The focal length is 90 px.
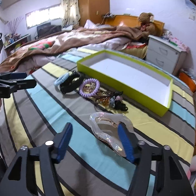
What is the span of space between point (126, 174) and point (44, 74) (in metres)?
0.369

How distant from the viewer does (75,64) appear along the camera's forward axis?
32.2 centimetres

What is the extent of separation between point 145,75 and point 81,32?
4.709ft

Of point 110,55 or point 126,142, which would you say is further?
point 110,55

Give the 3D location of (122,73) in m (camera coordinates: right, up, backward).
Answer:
(0.075, 0.076, -0.276)

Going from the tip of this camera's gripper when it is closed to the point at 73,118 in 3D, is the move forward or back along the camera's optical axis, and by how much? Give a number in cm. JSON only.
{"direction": "forward", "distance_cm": 4.8}

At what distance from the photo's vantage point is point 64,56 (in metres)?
0.387

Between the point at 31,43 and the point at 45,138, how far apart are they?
203.4 centimetres

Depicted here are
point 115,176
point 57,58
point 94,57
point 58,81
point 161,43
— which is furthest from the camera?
point 161,43

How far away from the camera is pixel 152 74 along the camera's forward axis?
26.8cm

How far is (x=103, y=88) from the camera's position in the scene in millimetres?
232

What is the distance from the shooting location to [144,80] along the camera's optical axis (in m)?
0.257

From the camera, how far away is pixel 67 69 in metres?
0.300

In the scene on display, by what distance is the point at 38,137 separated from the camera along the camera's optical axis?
0.465 ft

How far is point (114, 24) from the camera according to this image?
1.547 meters

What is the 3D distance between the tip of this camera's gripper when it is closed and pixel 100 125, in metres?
0.042

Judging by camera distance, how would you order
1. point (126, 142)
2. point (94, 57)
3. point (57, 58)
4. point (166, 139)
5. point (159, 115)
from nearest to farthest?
point (126, 142) → point (166, 139) → point (159, 115) → point (94, 57) → point (57, 58)

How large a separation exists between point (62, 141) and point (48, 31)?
2646mm

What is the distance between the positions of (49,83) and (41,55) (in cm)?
45.1

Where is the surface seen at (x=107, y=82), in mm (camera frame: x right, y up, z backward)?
(24, 39, -229)

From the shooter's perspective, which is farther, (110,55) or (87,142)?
(110,55)

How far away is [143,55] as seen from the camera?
913mm

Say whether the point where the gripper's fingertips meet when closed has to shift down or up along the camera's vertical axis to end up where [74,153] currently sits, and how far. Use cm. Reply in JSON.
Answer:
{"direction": "down", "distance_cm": 5.1}

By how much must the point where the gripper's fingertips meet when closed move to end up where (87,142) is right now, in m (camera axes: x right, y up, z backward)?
(-0.014, -0.035, -0.016)

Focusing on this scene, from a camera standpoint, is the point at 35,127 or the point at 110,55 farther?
the point at 110,55

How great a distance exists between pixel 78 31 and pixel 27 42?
144.1cm

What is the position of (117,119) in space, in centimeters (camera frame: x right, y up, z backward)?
(3.0, -3.3, -13.8)
